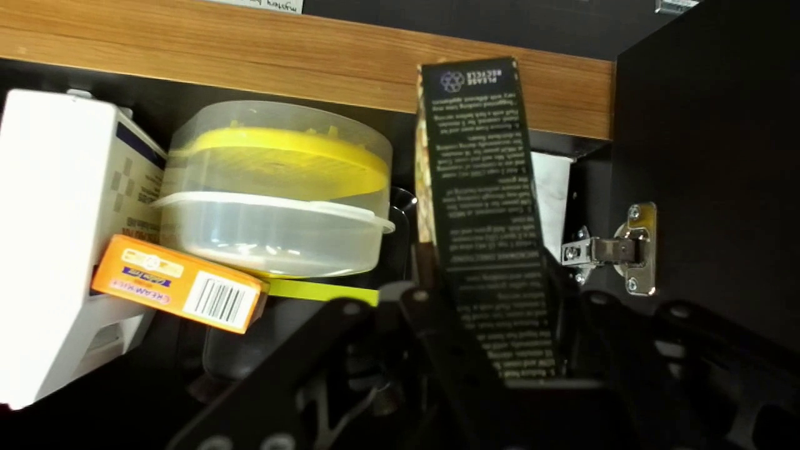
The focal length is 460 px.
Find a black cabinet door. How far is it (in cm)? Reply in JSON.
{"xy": [719, 175], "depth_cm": 21.6}
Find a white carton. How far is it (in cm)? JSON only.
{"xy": [56, 205], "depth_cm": 29.6}
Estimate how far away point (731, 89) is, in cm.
21.6
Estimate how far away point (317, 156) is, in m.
0.31
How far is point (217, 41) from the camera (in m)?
0.29
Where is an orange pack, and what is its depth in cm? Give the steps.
Position in the image: (182, 284)
Opposite edges: (172, 312), (189, 256)
Size in the image = sqrt((189 - 172)^2 + (312 - 256)^2) = 59 px
True size ≈ 3.9 cm
Distance from the camera = focal length * true size / size in the image = 460 * 3.9 / 59 = 30.4 cm
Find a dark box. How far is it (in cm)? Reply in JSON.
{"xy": [480, 188], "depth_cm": 14.2}
